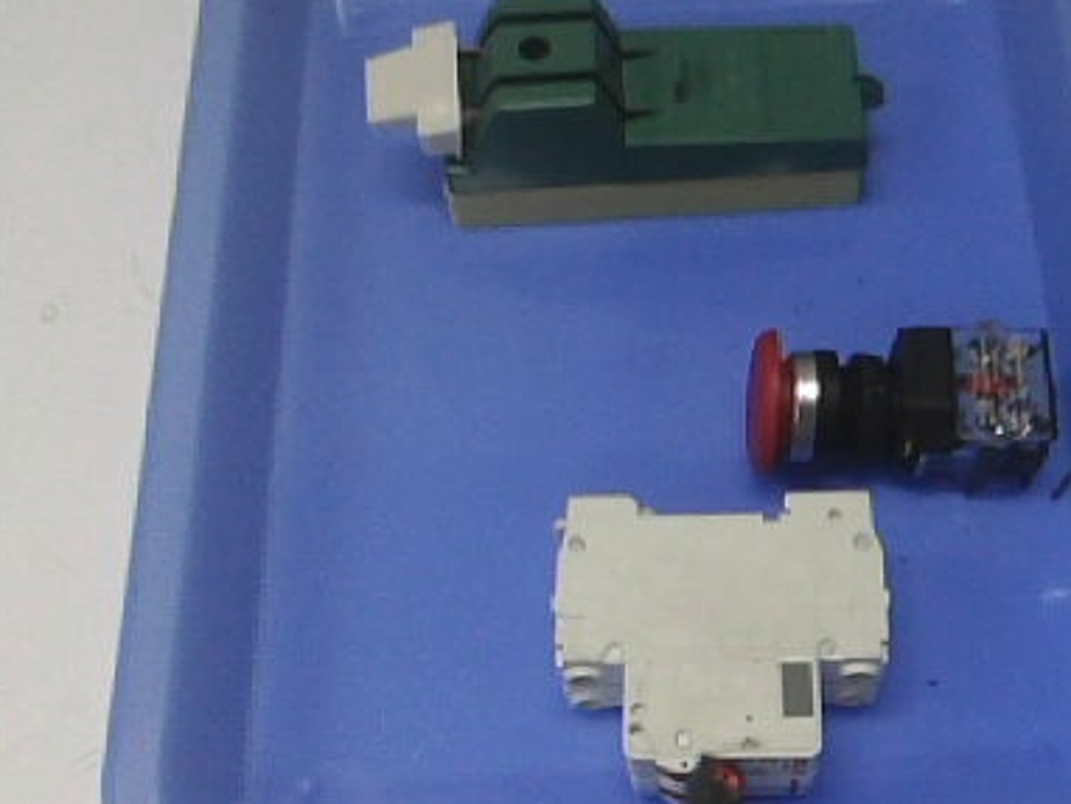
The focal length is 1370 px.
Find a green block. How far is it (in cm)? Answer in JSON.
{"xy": [654, 119], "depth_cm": 37.8}
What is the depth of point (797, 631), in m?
0.311
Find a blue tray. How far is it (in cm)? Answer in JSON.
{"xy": [346, 466], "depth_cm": 37.1}
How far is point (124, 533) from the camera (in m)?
0.368
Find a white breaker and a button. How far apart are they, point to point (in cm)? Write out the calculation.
White breaker: pixel (724, 631), depth ≈ 31.2 cm
Button: pixel (901, 402), depth ≈ 34.2 cm
Gap across the image ≈ 7.2 cm
Depth gap = 34.2 - 31.2 = 3.0 cm
Distance = √(gap across the image² + depth gap²) = √(7.2² + 3.0²) = 7.8 cm
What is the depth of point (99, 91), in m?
0.429
